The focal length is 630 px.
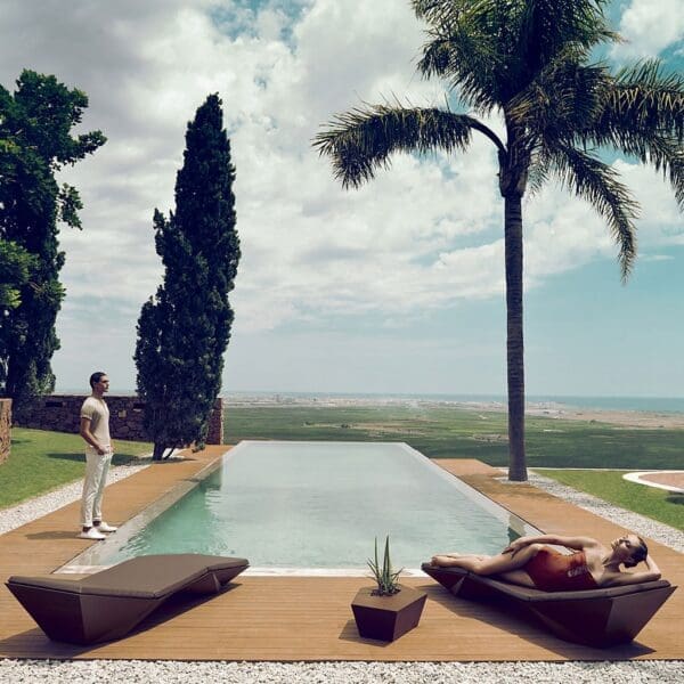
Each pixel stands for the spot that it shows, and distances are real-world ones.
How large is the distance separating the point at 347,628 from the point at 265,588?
1.43 meters

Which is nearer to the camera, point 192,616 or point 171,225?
point 192,616

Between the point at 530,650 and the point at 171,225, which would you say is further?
the point at 171,225

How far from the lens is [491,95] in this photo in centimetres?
1544

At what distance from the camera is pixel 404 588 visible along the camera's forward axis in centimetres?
552

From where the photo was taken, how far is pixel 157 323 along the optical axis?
1858 cm

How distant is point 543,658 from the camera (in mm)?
4922

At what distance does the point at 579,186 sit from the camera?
1599 cm

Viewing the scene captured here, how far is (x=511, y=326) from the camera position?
1592 centimetres

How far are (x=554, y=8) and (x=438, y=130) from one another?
3574mm

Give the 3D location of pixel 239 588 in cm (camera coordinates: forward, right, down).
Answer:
(660, -107, 258)

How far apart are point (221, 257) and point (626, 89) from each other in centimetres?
1160

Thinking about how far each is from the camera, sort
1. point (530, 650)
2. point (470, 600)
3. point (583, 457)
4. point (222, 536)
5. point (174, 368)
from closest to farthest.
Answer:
point (530, 650), point (470, 600), point (222, 536), point (174, 368), point (583, 457)

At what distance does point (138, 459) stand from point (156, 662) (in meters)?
14.7

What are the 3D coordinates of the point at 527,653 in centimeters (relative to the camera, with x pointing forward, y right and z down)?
(500, 147, 247)

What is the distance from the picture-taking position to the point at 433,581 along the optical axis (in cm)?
698

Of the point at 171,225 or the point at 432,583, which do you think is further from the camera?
the point at 171,225

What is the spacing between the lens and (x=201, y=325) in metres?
18.7

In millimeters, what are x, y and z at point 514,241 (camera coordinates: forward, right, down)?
(16062, 4393, -2566)

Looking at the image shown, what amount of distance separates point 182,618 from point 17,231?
18981 millimetres

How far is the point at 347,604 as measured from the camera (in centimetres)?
607

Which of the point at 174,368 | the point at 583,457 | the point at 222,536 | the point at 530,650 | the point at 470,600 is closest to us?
the point at 530,650

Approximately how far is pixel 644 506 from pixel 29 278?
1869cm
